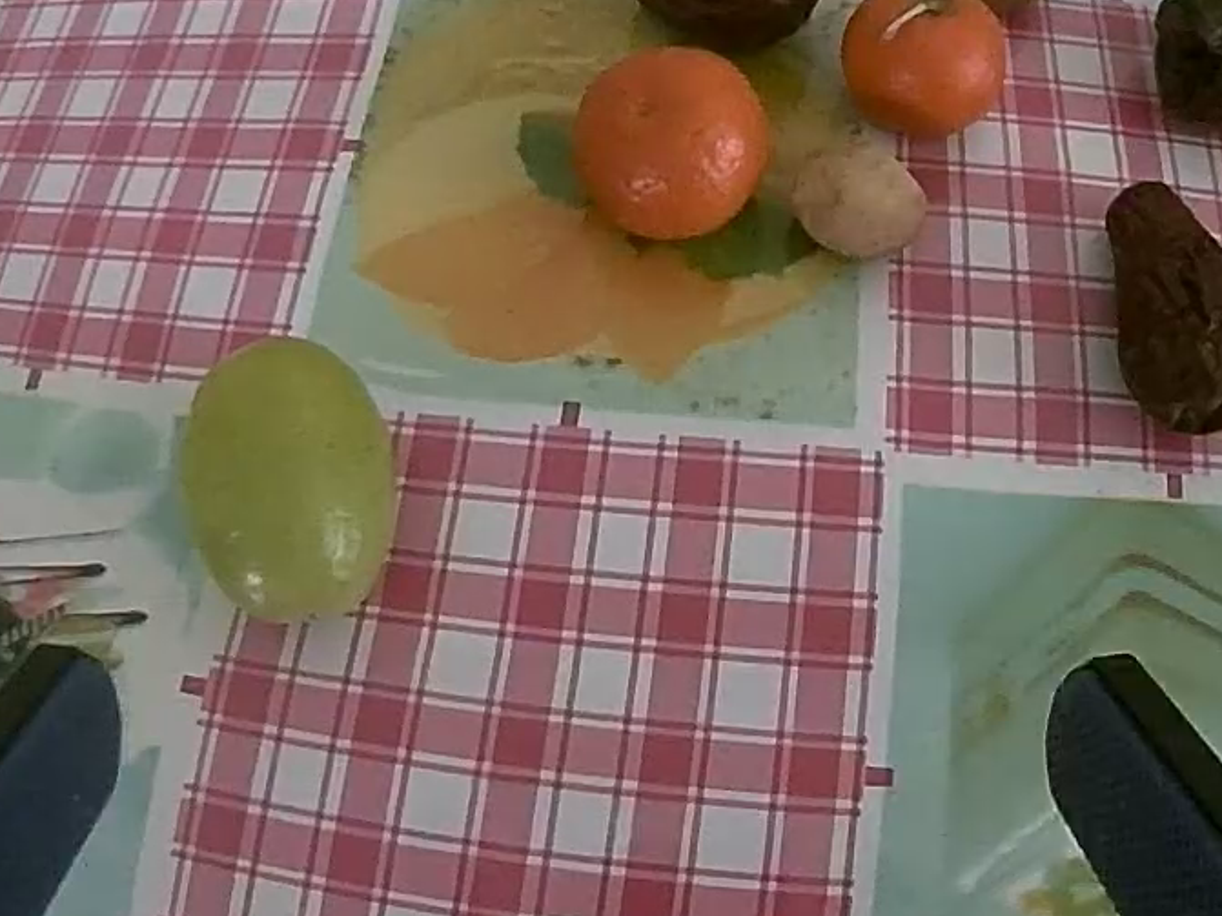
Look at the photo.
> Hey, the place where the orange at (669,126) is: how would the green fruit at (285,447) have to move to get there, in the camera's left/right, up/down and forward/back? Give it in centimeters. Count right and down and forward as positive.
[+6.8, -5.9, +2.6]
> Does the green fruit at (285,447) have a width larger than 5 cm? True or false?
False.
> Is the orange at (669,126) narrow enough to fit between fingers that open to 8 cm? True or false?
True.
